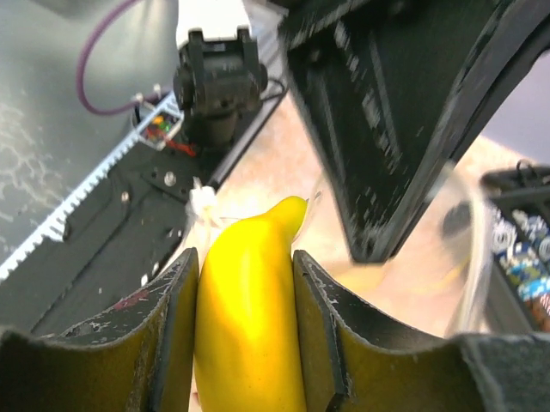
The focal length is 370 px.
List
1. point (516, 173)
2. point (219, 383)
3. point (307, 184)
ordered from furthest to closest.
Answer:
point (516, 173) > point (307, 184) > point (219, 383)

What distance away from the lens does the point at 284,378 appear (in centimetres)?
10.8

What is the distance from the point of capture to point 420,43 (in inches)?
3.99

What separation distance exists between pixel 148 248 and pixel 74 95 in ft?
0.787

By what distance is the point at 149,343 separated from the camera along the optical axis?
0.238 feet

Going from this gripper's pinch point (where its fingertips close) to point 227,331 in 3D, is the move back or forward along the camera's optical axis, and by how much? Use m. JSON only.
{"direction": "back", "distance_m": 0.036}

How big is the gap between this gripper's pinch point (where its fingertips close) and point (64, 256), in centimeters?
29.5

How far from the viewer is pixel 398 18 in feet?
0.343

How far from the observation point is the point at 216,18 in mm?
341

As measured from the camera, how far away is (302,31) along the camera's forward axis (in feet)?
0.378

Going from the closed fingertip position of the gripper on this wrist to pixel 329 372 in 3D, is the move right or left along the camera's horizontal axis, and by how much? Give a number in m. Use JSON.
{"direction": "right", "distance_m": 0.023}

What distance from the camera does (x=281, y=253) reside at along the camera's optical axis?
0.446 ft

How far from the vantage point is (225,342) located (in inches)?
4.41

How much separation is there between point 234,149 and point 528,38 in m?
0.403

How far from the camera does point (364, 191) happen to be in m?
0.122

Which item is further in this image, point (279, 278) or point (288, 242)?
point (288, 242)

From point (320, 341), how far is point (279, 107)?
0.472 metres

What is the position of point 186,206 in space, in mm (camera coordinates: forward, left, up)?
(422, 102, -1)

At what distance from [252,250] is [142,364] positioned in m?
0.064

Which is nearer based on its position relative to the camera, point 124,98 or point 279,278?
point 279,278

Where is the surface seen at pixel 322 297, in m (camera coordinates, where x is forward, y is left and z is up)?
(0.100, -0.013, -0.024)

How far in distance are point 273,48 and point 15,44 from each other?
361 millimetres

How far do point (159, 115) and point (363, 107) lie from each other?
412 mm

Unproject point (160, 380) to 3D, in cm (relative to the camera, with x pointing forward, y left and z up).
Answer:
(8.1, 2.6, -3.9)

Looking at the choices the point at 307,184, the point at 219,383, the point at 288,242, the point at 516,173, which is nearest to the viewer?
the point at 219,383

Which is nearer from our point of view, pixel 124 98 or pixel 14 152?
pixel 14 152

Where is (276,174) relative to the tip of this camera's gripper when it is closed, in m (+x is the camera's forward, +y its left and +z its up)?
(0.325, -0.012, 0.061)
